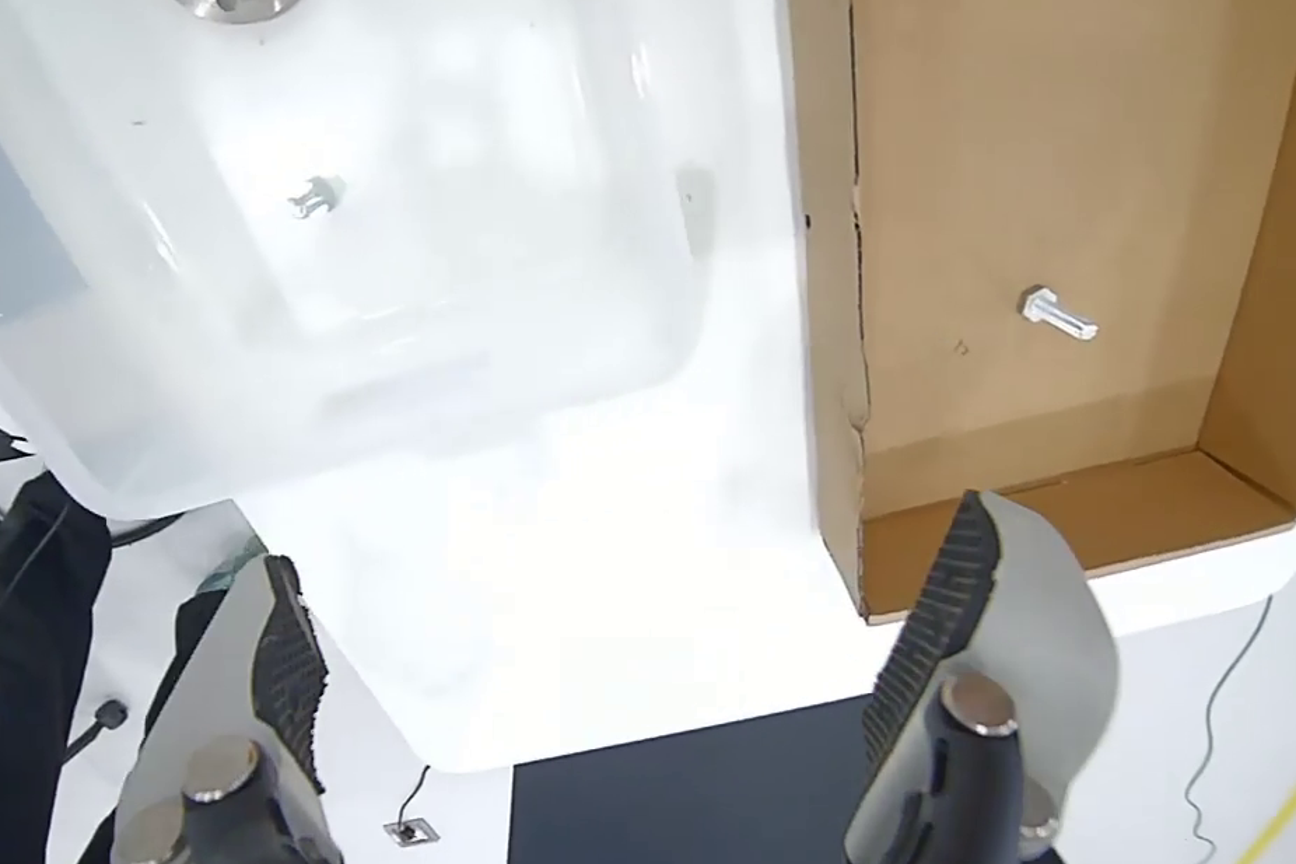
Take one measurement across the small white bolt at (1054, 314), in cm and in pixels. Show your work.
Physical span ≈ 3.4 cm
Endpoints: (1023, 294), (1091, 339)
Span in the image = √((1091 - 1023)² + (339 - 294)²) = 82 px
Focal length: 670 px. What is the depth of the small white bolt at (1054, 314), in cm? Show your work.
Depth = focal length × physical span / span in the image = 670 × 3.4 / 82 = 27.8 cm
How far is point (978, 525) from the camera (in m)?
0.104
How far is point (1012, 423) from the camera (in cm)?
32.1
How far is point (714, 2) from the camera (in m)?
0.216
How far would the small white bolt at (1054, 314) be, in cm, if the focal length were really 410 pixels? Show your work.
Depth = focal length × physical span / span in the image = 410 × 3.4 / 82 = 17.0 cm
